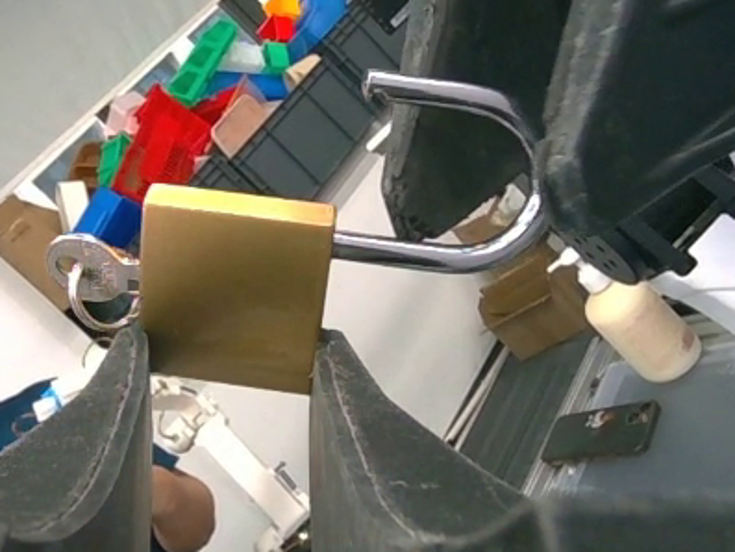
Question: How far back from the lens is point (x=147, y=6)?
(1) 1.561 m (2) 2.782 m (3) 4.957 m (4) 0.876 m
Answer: 2

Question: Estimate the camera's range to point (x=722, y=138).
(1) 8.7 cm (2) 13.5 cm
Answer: 2

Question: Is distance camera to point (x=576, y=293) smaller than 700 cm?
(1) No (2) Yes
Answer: 2

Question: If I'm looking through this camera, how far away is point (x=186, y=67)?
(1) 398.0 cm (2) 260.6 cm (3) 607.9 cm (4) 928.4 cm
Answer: 2

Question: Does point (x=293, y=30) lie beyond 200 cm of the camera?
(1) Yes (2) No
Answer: 1

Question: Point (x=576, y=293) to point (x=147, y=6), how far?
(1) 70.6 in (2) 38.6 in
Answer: 1

